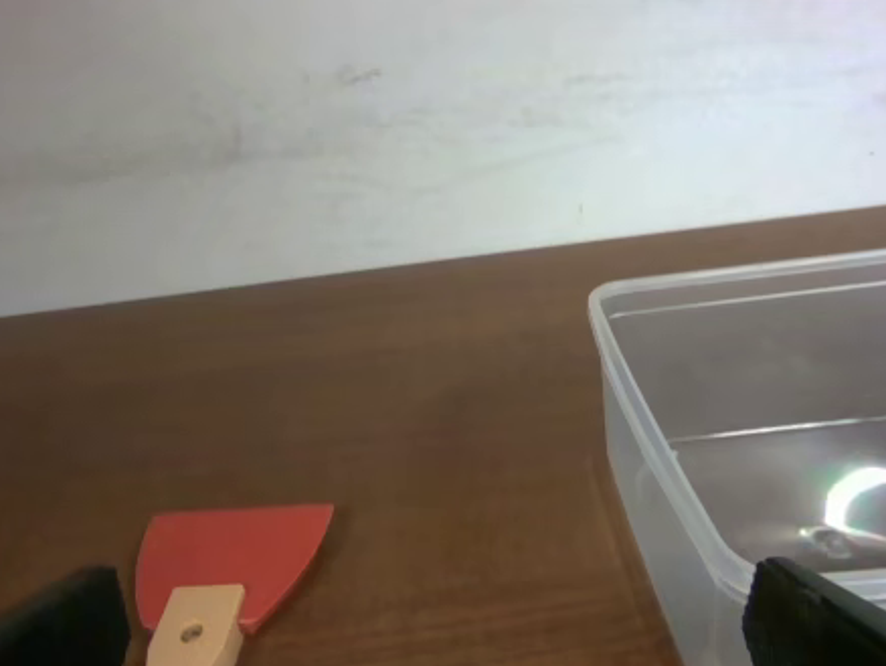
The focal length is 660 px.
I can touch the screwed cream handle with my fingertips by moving 10.2 cm left, 15.1 cm down and 11.9 cm forward.
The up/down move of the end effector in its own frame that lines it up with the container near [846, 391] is 9.6 cm down.
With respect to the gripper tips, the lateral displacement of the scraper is 10.3 cm left.
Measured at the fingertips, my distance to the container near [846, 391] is 33.8 cm.
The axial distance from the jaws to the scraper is 16.9 cm.
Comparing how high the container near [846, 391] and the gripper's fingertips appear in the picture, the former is higher.
